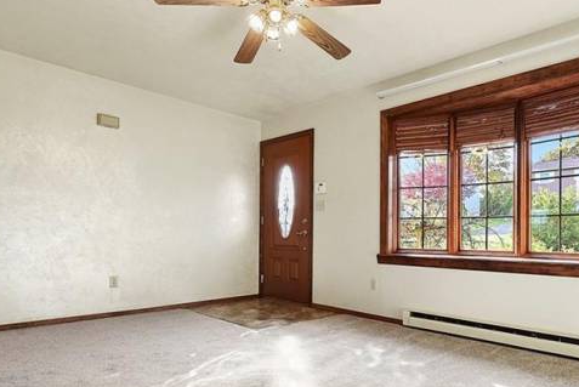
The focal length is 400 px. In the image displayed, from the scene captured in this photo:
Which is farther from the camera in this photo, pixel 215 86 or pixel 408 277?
pixel 215 86

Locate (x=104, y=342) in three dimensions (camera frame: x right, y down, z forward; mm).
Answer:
(-1642, 1366, 3682)

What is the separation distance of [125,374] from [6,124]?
3.01m

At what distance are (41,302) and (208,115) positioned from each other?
3081 millimetres

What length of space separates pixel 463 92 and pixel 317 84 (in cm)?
170

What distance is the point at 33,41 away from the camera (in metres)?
4.20

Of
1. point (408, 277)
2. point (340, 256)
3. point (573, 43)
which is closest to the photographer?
point (573, 43)

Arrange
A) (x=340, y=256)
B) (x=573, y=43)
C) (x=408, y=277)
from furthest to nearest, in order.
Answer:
(x=340, y=256) > (x=408, y=277) > (x=573, y=43)

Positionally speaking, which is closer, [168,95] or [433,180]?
[433,180]

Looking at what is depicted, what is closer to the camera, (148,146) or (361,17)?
(361,17)

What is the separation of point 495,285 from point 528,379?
3.62ft

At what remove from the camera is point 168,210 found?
543cm

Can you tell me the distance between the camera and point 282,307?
520cm

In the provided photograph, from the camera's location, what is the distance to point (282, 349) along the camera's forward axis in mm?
3324

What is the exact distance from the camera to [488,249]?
3778mm

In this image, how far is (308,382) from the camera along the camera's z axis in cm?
256

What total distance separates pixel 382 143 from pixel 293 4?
7.00 ft

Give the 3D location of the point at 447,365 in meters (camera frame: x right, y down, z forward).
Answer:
(1.21, 1.32, 2.81)

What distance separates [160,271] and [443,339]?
11.7 feet

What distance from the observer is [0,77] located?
14.6 feet

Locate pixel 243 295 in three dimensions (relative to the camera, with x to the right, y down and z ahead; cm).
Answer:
(-67, 156, 600)

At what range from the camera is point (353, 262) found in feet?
15.8

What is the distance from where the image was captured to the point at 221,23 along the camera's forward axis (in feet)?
11.7
